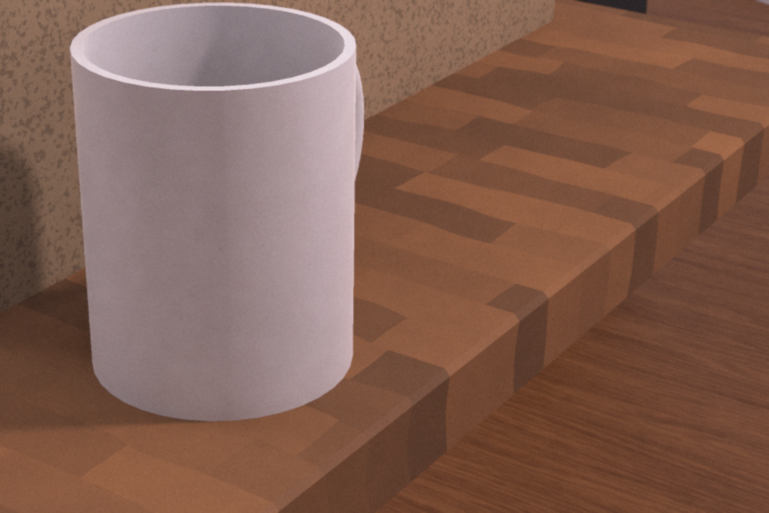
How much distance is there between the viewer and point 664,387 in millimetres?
2223

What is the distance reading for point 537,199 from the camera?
0.575 meters

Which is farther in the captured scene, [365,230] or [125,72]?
[365,230]

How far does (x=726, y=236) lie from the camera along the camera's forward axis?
2691 mm

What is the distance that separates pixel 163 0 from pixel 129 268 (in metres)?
0.132

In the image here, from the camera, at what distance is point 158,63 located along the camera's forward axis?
0.458 m

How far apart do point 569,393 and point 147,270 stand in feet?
5.994

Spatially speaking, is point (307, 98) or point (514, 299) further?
point (514, 299)

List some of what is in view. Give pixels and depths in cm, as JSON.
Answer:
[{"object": "mug", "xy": [218, 205], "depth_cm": 40.4}]

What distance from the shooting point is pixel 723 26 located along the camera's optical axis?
379.8cm

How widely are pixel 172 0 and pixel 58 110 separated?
6.1 centimetres

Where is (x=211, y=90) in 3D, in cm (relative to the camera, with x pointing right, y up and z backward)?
(-4.3, 4.1, -39.0)

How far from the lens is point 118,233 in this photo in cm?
41.6

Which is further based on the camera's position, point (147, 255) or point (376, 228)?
point (376, 228)

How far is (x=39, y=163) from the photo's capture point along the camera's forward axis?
1.594 feet

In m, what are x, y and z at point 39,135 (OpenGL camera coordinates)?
(-0.106, 0.037, -0.483)

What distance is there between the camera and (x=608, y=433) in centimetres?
210.9

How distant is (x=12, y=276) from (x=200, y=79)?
0.088 metres
